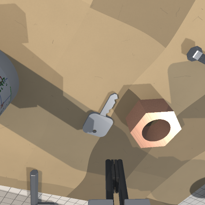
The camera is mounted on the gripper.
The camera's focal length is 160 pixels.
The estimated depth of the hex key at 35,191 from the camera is 18.6 centimetres.
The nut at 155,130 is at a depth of 14.9 centimetres.
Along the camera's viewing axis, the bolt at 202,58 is 11.6 centimetres out.
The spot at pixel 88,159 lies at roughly 17.5 centimetres from the camera.
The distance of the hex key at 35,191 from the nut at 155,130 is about 15.4 centimetres.
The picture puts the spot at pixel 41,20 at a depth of 10.2 centimetres.
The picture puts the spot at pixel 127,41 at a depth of 11.3 centimetres.
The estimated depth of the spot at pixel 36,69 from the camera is 11.9 centimetres.
